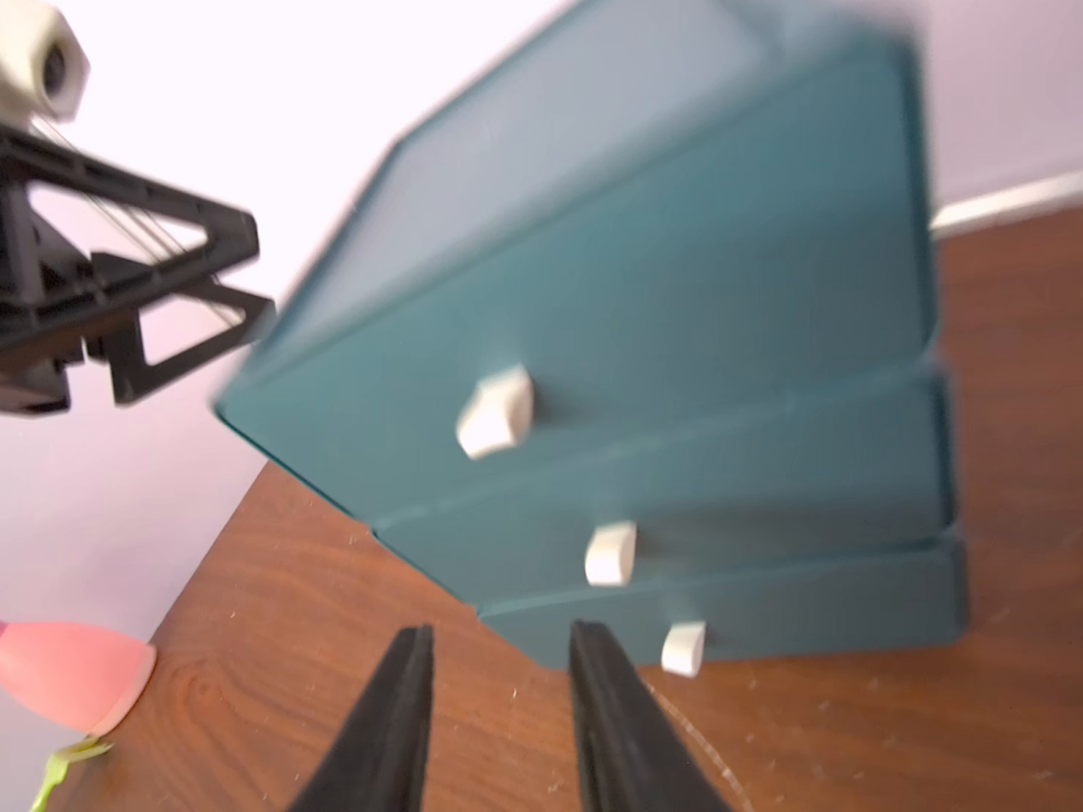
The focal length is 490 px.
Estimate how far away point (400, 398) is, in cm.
14.4
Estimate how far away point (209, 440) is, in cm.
71.5
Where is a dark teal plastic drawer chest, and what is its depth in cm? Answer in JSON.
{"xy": [645, 222], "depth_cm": 10.1}
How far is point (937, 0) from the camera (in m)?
0.259
